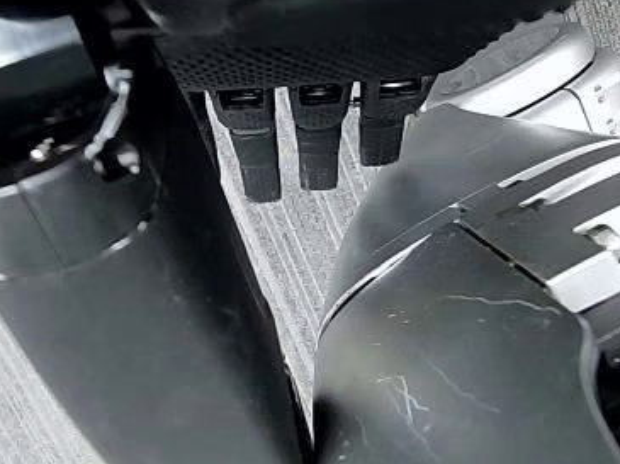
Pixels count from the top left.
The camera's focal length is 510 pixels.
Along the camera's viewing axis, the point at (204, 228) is 6.8 centimeters out.
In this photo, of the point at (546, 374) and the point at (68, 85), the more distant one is the point at (546, 374).
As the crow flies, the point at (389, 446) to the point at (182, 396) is 3.6 centimeters.
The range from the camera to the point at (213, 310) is 6.9 centimeters.
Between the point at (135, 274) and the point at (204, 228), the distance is 1.1 centimeters.
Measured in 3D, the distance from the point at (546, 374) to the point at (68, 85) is 7.5 centimeters.
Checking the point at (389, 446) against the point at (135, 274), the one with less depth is the point at (135, 274).
